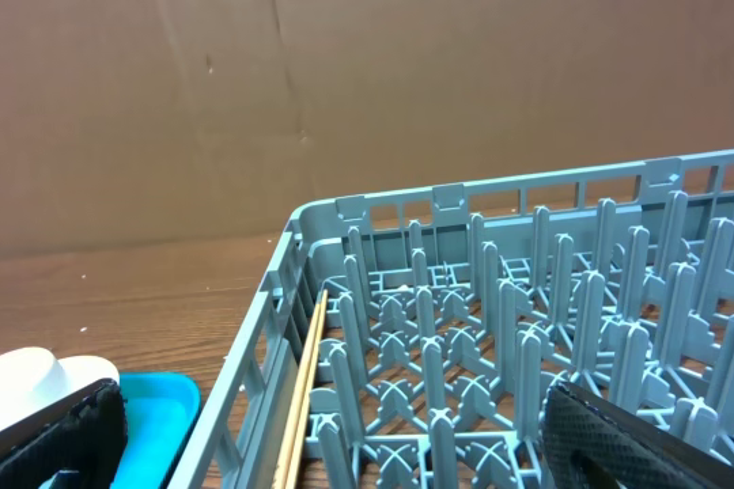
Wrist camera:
Which way is the pale wooden stick at (x=314, y=334), left or right of the gripper jaws?
A. left B. right
Answer: A
What is the depth gap between the gripper fingertips and the pale wooden stick at (x=314, y=334), along the approach direction only?
A. 484mm B. 229mm
Answer: B
